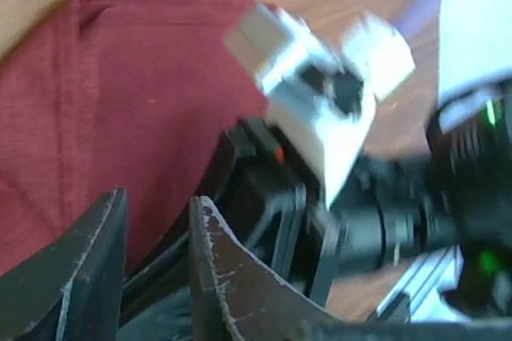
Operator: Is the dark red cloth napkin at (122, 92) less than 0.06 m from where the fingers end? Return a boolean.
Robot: False
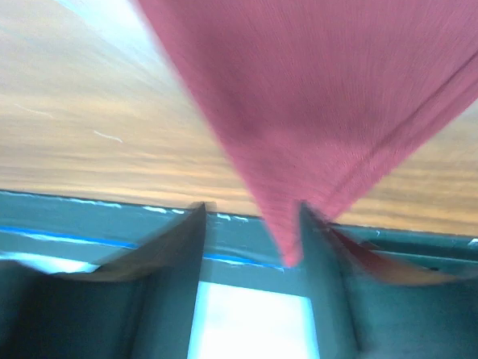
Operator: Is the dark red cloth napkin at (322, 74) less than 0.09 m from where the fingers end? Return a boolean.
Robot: True
